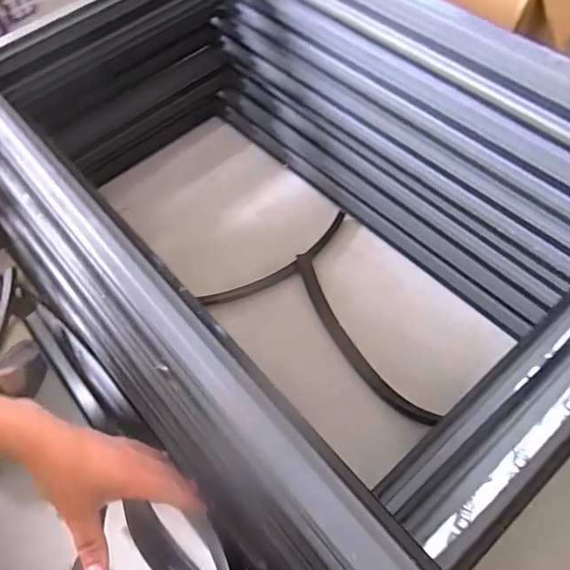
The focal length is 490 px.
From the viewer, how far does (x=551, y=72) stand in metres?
0.655

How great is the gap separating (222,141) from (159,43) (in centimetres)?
25.3

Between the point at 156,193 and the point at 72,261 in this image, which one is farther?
the point at 156,193

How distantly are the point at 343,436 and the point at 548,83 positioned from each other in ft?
1.904

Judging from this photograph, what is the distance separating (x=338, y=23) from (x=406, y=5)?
14.0 cm

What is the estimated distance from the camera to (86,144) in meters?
1.033

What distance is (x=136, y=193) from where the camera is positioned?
109.3cm

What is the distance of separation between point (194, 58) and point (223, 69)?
0.068 m

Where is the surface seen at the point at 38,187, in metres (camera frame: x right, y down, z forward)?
(-0.323, -0.127, 0.633)

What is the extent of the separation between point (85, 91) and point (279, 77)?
405 mm

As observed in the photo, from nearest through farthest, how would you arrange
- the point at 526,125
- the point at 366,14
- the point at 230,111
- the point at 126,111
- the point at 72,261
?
the point at 72,261
the point at 526,125
the point at 366,14
the point at 126,111
the point at 230,111

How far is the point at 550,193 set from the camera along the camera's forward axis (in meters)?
0.729

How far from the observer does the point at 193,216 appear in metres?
1.067

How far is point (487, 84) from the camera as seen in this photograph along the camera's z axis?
2.416ft

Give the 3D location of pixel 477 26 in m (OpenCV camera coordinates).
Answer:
(0.265, -0.357, 0.701)

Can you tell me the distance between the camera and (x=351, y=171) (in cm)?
103.0

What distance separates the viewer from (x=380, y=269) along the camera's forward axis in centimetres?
95.5

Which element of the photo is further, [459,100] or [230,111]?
[230,111]

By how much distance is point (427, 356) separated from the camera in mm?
881

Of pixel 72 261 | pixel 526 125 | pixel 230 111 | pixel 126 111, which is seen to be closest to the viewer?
pixel 72 261

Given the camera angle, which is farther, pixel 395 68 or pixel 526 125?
pixel 395 68

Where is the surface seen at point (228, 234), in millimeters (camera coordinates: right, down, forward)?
(-120, -106, 1029)

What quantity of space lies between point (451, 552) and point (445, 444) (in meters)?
0.159
